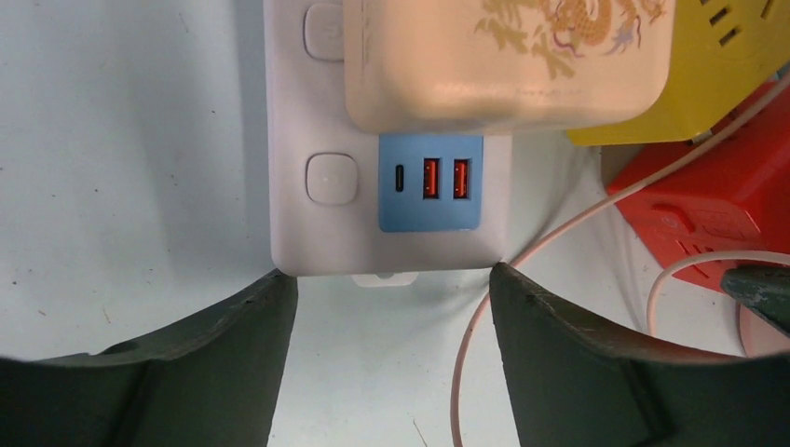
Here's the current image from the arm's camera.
Question: In a camera coordinate system whose z axis points into the scene, would the white power strip located at (298, 223) sit at a lower z than the cream dragon-print adapter located at (503, 65)?
Answer: no

Question: If the cream dragon-print adapter located at (503, 65) were turned to face toward the white power strip located at (298, 223), which way would it face in the image, left or right?
Answer: left

Question: To crop away whatever lies beyond the white power strip located at (298, 223), on the side opposite the cream dragon-print adapter located at (503, 65), which edge of the image would you trim, right or left?
Answer: left

